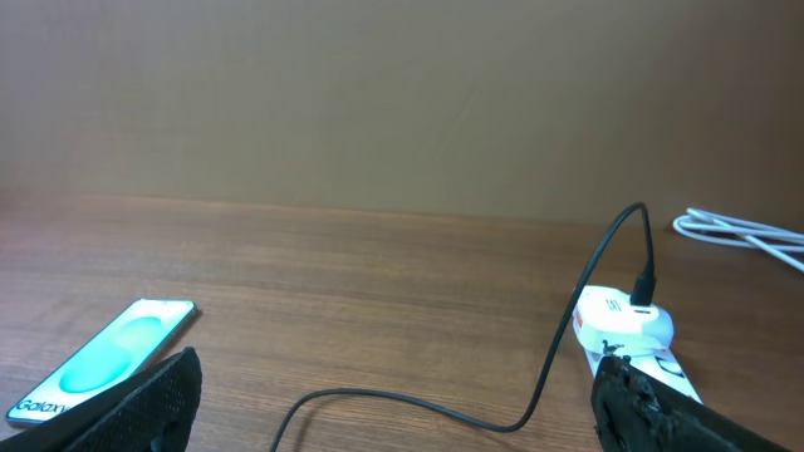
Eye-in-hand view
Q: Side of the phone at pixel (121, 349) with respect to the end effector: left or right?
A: Left.
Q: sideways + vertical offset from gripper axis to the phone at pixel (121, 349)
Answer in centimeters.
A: Left by 24.3cm, down by 17.5cm.
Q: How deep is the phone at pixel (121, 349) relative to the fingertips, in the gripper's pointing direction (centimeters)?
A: About 20.2cm.
